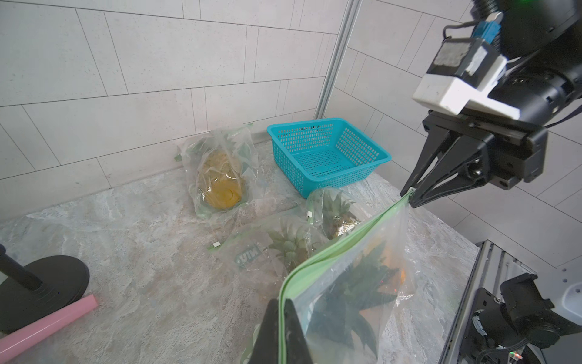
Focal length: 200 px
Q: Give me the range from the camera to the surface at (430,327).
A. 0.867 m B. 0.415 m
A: B. 0.415 m
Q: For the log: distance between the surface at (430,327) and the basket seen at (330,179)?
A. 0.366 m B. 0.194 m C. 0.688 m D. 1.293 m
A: A. 0.366 m
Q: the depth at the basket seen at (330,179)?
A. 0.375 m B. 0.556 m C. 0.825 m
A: B. 0.556 m
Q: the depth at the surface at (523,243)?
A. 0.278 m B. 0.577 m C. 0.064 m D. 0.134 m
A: B. 0.577 m
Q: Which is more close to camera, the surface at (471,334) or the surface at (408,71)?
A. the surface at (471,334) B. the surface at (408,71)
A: A. the surface at (471,334)
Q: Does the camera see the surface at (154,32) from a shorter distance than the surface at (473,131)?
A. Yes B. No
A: B. No
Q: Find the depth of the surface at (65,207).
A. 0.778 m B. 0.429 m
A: B. 0.429 m
